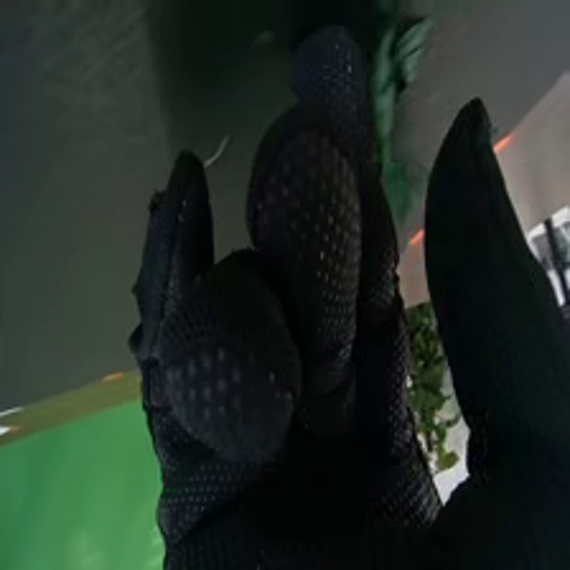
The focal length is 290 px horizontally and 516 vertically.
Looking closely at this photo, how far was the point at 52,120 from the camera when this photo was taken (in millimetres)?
97

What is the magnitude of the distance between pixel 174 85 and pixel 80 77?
28 millimetres

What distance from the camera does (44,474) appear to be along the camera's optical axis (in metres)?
1.077

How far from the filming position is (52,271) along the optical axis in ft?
0.500

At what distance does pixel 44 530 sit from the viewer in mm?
1049

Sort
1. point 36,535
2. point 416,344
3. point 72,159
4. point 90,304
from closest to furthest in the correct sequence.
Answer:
1. point 72,159
2. point 90,304
3. point 36,535
4. point 416,344

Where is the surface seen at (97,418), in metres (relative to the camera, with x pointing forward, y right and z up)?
(1.135, -0.756, -0.303)

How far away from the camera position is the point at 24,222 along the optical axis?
12.3 centimetres

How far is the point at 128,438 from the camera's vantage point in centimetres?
113.8

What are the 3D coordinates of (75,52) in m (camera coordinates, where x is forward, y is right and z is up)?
(0.085, -0.064, 0.039)

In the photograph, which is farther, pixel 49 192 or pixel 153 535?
pixel 153 535

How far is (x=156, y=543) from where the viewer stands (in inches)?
43.35

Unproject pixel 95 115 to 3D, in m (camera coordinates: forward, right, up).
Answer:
(0.101, -0.068, 0.033)

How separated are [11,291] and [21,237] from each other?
0.038 m

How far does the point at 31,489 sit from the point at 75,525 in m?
0.175

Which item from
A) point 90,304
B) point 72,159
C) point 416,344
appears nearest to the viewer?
point 72,159

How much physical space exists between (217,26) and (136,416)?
1262mm

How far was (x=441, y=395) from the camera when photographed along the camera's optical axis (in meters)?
2.678

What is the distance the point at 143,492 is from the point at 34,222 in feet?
3.909

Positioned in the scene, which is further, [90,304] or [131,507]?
[131,507]

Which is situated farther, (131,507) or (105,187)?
(131,507)

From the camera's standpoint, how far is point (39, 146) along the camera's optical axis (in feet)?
0.334
